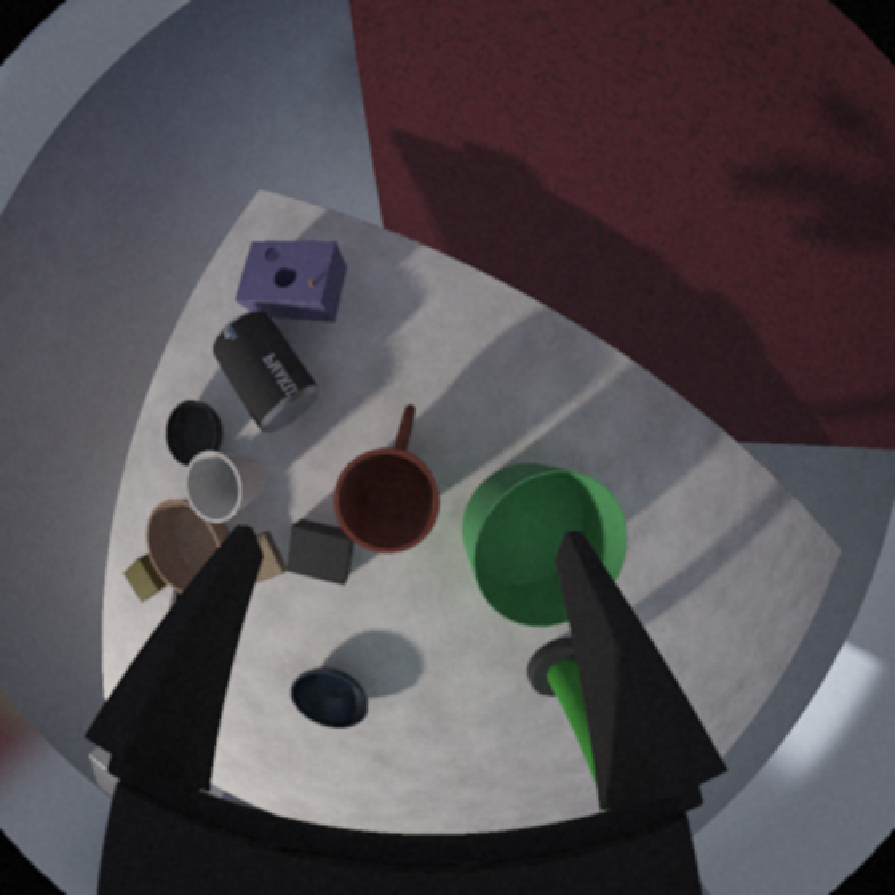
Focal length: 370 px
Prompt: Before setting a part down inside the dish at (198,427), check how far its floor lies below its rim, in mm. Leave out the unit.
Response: 29

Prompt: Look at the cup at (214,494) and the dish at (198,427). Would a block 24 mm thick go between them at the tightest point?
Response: no

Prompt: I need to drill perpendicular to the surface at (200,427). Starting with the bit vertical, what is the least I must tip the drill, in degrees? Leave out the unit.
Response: 0

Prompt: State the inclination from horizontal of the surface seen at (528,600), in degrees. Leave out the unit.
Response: 89

